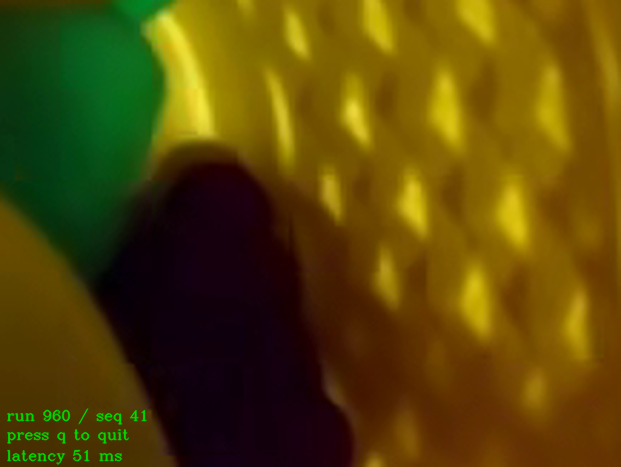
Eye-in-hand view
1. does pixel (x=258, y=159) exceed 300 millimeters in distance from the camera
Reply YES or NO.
NO
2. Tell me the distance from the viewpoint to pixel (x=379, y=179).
182 millimeters
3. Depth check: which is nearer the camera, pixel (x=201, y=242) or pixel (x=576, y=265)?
pixel (x=576, y=265)
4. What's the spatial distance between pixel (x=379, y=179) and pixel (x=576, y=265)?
39 millimeters
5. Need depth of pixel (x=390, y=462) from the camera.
194 millimeters
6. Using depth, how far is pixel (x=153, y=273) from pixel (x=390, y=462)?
54 millimeters
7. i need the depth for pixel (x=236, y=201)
188 millimeters
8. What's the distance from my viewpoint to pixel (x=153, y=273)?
179 millimeters
